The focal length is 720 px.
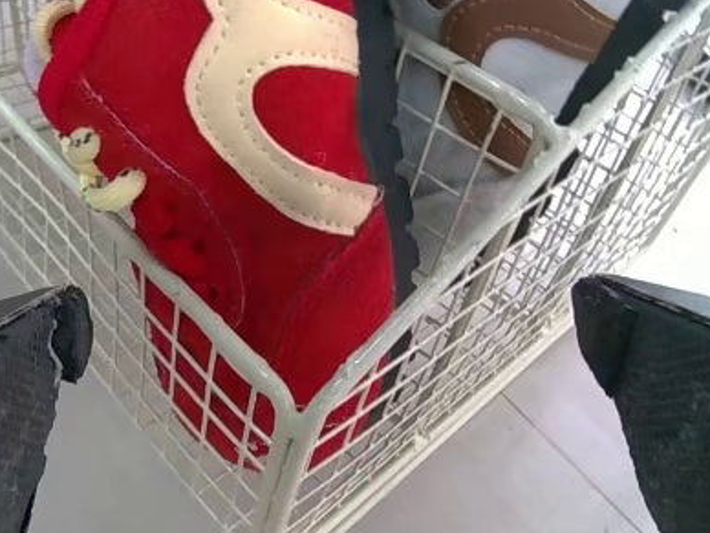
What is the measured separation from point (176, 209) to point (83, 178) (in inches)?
0.76

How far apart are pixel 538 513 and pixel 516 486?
11mm

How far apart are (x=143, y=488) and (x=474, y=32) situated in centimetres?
16.4

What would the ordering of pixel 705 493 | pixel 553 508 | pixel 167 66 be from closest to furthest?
pixel 705 493 < pixel 167 66 < pixel 553 508

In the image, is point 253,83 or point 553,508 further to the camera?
point 553,508

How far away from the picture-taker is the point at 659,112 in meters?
0.200

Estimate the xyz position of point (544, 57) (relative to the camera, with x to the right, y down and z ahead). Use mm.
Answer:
(39, -43, 151)

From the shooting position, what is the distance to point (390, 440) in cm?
21.7

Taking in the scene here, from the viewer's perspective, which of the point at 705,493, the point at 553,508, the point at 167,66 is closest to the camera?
the point at 705,493

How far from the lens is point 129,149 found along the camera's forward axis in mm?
129

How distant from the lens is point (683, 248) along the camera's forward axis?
370 millimetres

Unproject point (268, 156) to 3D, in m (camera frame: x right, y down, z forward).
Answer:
(-0.016, -0.020, 0.128)

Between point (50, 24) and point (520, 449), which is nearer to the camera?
point (50, 24)

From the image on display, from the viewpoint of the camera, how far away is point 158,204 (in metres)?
0.134

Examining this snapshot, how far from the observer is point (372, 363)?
0.452ft

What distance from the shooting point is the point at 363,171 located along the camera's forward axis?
0.137 m

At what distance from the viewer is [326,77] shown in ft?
0.423

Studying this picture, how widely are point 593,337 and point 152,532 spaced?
0.158 meters

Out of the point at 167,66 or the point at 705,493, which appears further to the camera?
the point at 167,66

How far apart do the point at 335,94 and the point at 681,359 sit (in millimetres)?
73

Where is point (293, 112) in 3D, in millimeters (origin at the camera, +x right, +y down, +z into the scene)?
(-11, -28, 127)

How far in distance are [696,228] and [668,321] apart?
0.330m

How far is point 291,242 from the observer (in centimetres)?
13.7
